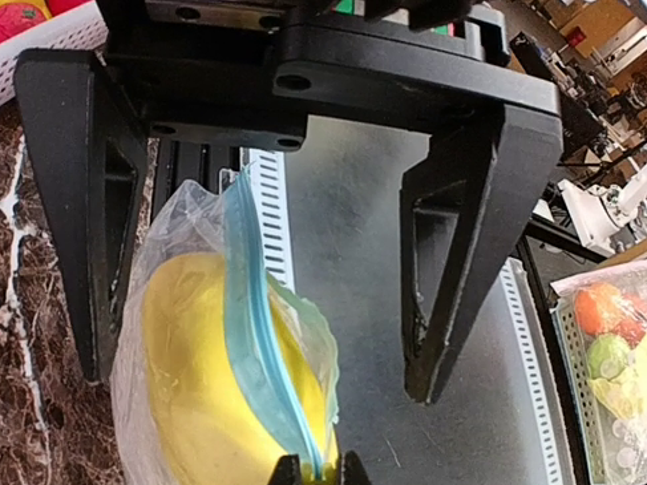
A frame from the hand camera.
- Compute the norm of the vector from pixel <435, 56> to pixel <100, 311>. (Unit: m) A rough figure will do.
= 0.10
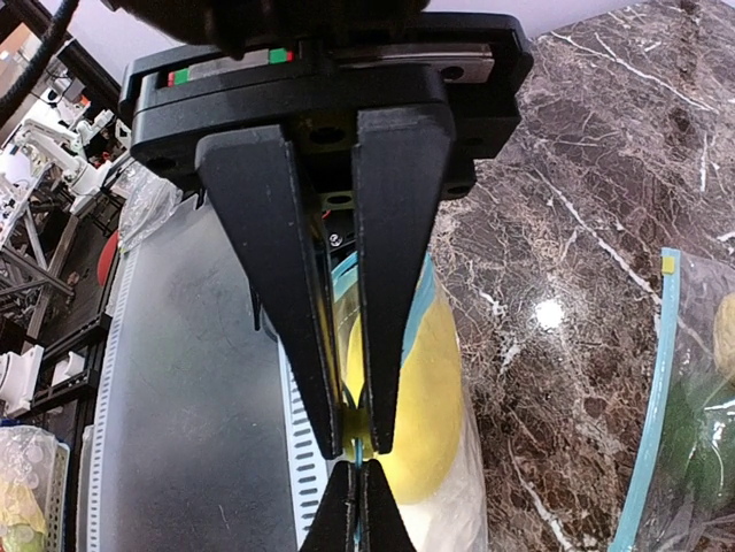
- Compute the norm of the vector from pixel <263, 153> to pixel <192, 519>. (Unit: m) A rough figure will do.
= 0.41
